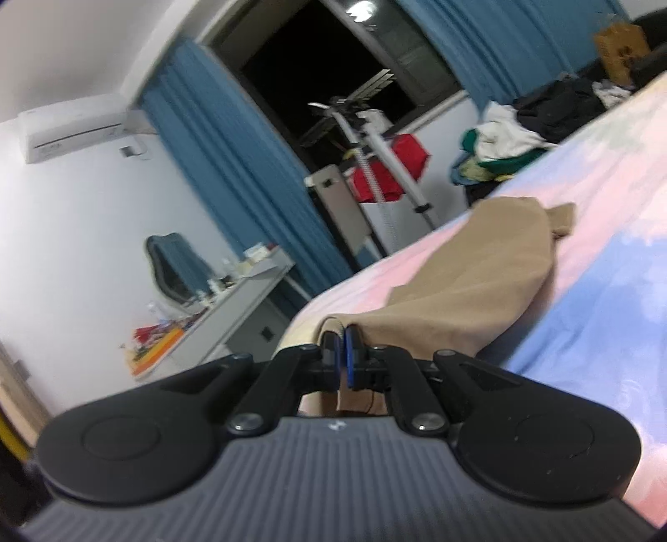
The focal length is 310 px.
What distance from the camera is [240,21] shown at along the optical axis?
1.623 meters

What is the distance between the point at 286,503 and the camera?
38 millimetres

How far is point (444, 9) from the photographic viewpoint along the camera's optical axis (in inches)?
45.40

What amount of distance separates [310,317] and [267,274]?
125.7 centimetres

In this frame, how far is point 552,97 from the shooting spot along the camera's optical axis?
89.8cm

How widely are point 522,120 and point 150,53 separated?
2.277 metres

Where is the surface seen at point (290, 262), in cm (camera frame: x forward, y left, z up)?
(215.1, 33.9, -2.0)

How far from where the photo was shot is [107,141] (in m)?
1.580

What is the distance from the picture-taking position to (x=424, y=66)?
60.44 inches

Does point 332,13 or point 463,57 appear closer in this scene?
point 463,57

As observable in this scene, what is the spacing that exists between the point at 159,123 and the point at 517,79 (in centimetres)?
237.3

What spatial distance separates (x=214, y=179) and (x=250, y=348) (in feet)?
3.979

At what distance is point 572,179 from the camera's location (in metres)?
0.401

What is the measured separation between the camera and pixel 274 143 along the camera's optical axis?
186.1 centimetres

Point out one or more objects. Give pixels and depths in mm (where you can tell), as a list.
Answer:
- grey desk [234, 308]: 1589 mm
- tan garment [471, 284]

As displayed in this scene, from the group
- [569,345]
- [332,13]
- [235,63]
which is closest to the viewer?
[569,345]

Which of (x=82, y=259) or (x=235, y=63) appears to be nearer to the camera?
(x=82, y=259)

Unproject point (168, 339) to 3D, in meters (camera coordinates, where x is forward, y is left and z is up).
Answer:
(1.302, 0.826, -0.386)
